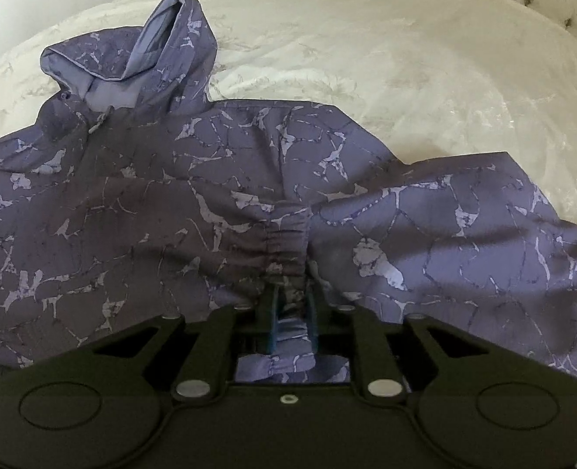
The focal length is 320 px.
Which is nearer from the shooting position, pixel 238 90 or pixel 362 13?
pixel 238 90

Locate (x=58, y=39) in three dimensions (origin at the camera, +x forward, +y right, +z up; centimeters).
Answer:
(46.6, -49.1, 40.7)

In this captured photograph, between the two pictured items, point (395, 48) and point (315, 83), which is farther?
point (395, 48)

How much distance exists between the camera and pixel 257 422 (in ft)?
0.169

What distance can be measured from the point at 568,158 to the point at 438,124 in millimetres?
165

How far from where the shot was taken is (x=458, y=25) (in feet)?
1.595

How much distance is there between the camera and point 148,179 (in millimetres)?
186

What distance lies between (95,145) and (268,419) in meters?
0.261

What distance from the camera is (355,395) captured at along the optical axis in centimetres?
5.8

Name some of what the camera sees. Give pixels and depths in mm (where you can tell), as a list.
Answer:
- gathered sleeve cuff (287, 242)
- hood (147, 49): 265 mm
- jacket (134, 215): 170 mm

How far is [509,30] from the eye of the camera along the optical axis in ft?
1.625

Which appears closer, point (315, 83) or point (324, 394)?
point (324, 394)

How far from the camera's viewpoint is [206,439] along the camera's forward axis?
4.7cm

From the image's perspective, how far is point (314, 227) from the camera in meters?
0.152

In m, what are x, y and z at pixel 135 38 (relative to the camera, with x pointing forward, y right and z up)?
(0.316, -0.190, 0.240)

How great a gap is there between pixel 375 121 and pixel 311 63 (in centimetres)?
13.1

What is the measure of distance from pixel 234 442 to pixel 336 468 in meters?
0.018

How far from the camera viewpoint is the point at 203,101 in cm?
26.3
